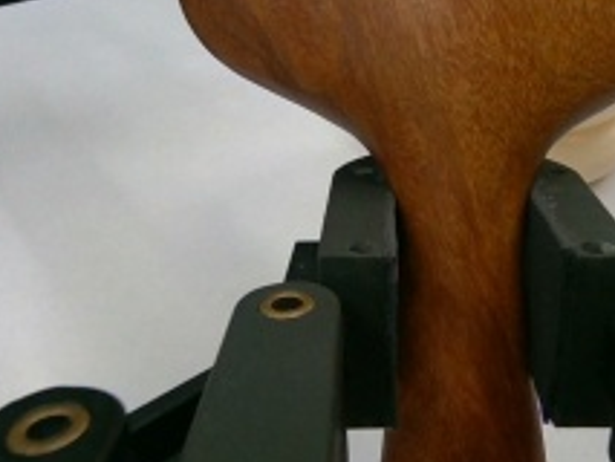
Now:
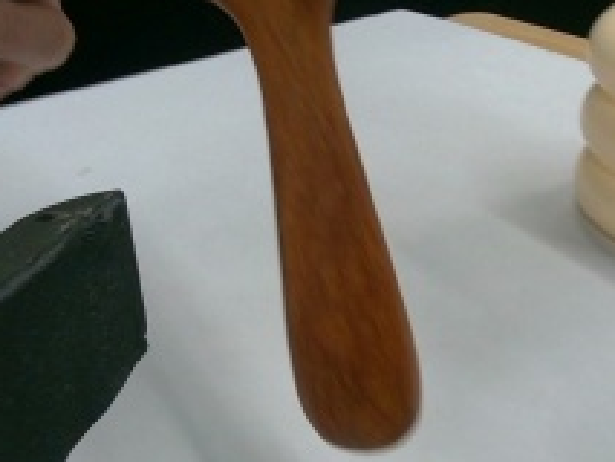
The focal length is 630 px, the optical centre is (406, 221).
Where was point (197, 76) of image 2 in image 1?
[70, 8]
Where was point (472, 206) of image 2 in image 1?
[329, 141]
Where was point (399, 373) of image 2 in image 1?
moved
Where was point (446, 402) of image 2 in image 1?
hidden
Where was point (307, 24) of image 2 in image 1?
moved
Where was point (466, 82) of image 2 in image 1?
hidden
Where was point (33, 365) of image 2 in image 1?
on the gripper
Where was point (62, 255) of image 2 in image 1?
on the gripper
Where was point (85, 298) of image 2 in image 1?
on the gripper
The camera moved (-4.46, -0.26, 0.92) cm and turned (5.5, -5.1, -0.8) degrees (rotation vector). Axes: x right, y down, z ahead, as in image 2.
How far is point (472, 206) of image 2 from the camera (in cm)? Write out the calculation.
Match in image 1: (329, 141)
Lens distortion: small
With the camera's turn undone = (329, 141) rotated by (-5.5, 5.1, 0.8) degrees = (387, 202)
Parallax in x = 387 - 472 = -85 px
Pixels from centre = 387 - 406 = -19 px
Depth = (focal length * move right - pixels from centre * move ahead) / parallax = (630 * (-4.46) - (-19) * 0.92) / (-85) = (-2809.8 - (-17.48)) / (-85) = -2792.32 / (-85) = 32.9 cm
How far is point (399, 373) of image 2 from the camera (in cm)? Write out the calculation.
Match in image 1: it moved, so can't triangulate
Depth ≈ 13.9 cm
